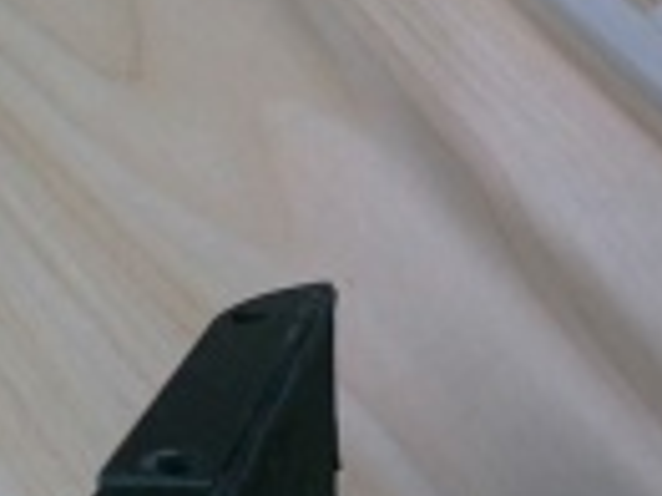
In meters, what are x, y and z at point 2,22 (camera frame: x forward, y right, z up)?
(0.195, -0.054, 0.037)

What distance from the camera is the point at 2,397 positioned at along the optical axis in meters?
0.16

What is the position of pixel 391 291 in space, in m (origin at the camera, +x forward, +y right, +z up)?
(0.159, 0.009, -0.006)

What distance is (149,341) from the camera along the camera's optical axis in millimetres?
162

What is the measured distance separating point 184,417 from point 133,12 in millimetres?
129

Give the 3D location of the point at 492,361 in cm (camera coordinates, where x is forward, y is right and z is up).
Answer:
(15.1, 2.3, -1.6)

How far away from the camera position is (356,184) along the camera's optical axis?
0.17 m

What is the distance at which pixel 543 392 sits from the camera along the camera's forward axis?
0.483ft

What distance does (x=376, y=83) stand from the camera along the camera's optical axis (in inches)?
6.93

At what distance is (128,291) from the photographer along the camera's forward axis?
0.546ft

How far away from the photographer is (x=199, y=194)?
0.17 meters

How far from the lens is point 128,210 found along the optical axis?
17.3 centimetres

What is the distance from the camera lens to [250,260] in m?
0.17

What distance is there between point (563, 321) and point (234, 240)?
50mm
